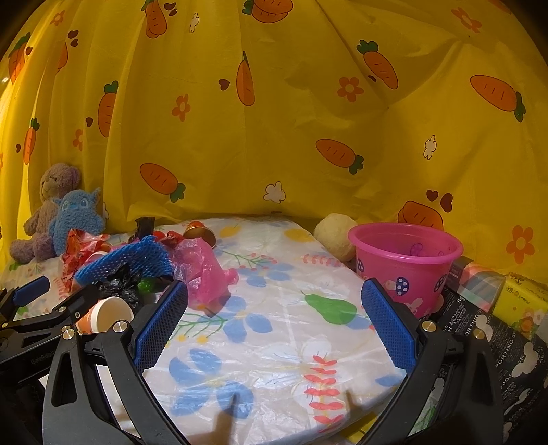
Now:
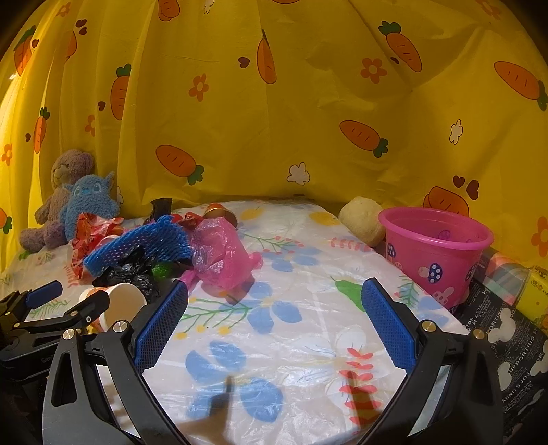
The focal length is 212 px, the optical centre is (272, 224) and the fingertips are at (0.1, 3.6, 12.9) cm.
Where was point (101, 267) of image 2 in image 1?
[91, 282]
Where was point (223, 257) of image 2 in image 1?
[200, 274]
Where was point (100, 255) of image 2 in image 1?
[90, 271]
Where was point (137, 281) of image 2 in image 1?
[125, 295]
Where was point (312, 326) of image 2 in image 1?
[281, 335]
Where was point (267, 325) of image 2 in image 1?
[241, 334]
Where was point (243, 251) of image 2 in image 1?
[219, 268]
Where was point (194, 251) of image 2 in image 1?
[175, 268]
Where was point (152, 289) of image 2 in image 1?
[138, 302]
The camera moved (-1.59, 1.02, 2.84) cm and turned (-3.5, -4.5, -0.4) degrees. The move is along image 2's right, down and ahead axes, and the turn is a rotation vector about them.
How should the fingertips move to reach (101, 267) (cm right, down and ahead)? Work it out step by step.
Match in image 1: (91, 282)
Lens distortion: too large to triangulate
Depth by eye ≈ 22.2 cm
Right of the camera ≈ -24.2 cm
Down from the camera ≈ 6.2 cm
From the fingertips = (right, down, depth) - fingertips = (-24.2, 6.2, 22.2) - (0.1, 3.6, 12.9) = (-24.3, 2.6, 9.3) cm
Between the fingers? no
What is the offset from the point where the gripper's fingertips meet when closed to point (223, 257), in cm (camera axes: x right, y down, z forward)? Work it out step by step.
Match in image 1: (200, 274)
Lens distortion: small
Without the rotation = (200, 274) rotated by (3.5, 4.5, 0.4) degrees = (219, 259)
Shift in x = 219 - 223 = -4 px, too small to triangulate
Depth by eye ≈ 25.8 cm
Right of the camera ≈ -6.1 cm
Down from the camera ≈ 4.2 cm
From the fingertips = (right, down, depth) - fingertips = (-6.1, 4.2, 25.8) - (0.1, 3.6, 12.9) = (-6.2, 0.6, 12.9) cm
Between the fingers? no
